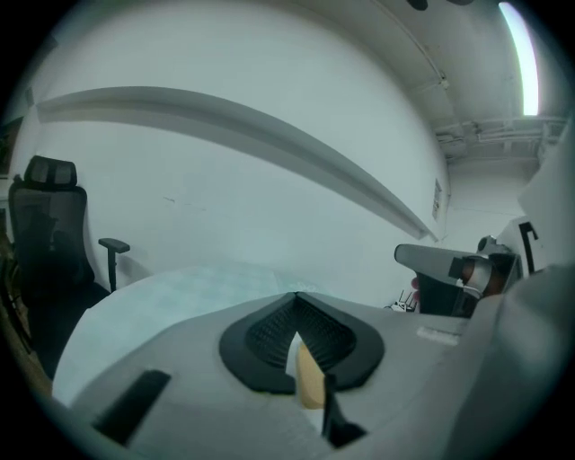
**What's the camera depth reading for pixel (325, 122)? Reply in plain English.**
The distance from the camera to pixel (325, 122) is 63.1cm.

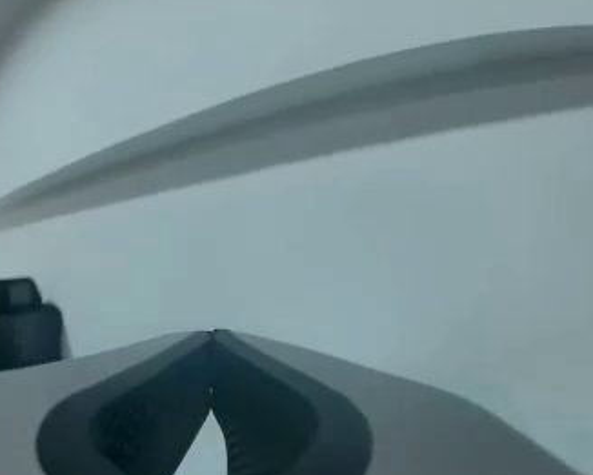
**What's the camera depth reading for pixel (264, 321)? Reply in plain English.**
The distance from the camera to pixel (264, 321) is 81.1cm.

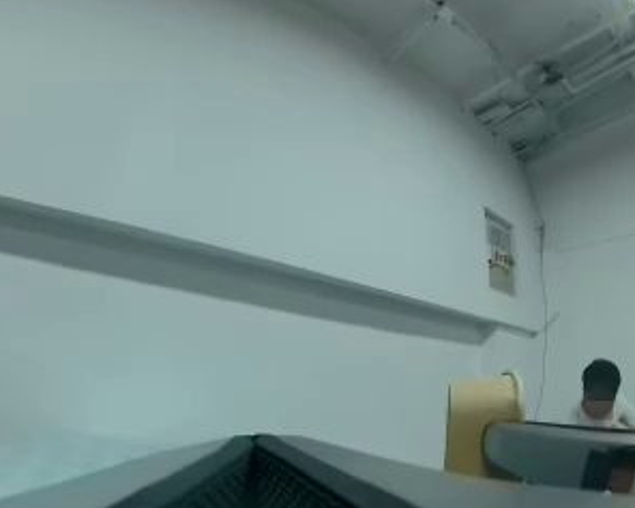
**What's the camera depth reading for pixel (367, 123)? Reply in plain English.**
The distance from the camera to pixel (367, 123) is 177.4cm.

